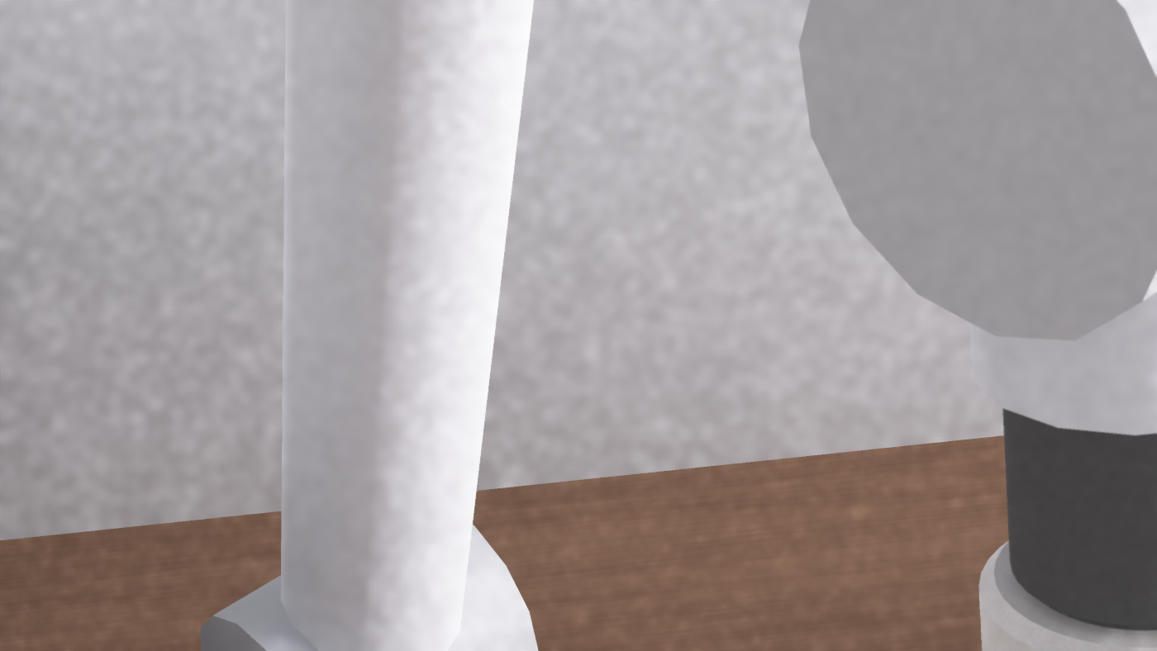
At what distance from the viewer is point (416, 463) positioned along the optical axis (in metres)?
0.635

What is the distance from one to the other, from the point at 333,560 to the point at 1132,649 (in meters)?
0.326

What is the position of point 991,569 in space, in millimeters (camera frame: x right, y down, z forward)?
(92, 55, 448)

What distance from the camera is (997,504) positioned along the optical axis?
1097 mm

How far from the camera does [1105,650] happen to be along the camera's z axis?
0.413 meters

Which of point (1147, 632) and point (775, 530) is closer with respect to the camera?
point (1147, 632)

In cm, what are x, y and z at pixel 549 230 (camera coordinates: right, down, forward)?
(-1.4, -4.9, 101.7)

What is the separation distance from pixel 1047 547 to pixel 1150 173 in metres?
0.106

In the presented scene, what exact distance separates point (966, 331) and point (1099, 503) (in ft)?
2.286

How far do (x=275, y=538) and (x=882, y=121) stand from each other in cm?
75.3

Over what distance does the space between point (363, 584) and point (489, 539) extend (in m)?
0.409

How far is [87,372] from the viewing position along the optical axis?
1032 millimetres

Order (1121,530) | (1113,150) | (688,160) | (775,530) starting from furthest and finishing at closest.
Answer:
(775,530) > (688,160) > (1121,530) > (1113,150)

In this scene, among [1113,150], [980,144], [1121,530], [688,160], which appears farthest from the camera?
[688,160]

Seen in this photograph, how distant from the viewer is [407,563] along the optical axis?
0.671 metres

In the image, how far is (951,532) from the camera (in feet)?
3.542

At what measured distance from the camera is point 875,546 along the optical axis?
107.2 cm

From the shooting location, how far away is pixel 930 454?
3.710 ft

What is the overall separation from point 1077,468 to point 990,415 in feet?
2.427

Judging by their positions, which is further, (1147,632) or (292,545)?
(292,545)

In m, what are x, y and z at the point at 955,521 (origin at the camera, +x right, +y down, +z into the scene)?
(0.205, 0.107, 1.086)

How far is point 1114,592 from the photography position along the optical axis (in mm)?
412

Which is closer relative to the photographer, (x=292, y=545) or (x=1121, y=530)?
(x=1121, y=530)
